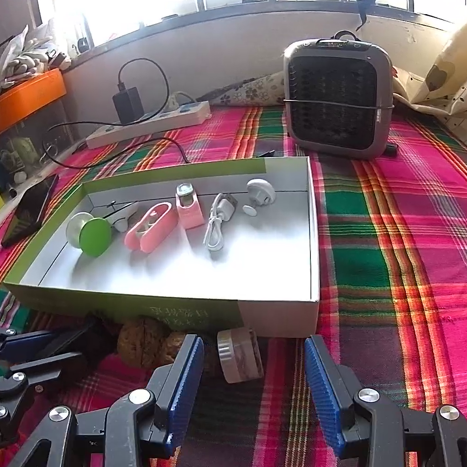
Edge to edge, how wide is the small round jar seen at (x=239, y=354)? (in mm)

Approximately 20 millimeters.

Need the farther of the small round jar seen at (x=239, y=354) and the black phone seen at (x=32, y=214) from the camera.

That would be the black phone.

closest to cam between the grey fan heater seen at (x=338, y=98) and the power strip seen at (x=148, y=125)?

The grey fan heater is nearer.

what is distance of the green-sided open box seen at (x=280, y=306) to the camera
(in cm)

Approximately 12.9 centimeters.

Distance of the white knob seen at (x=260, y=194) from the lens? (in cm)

The depth is 22.0 centimeters.

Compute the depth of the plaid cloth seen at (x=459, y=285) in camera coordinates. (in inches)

Roughly 6.2 inches from the viewpoint.

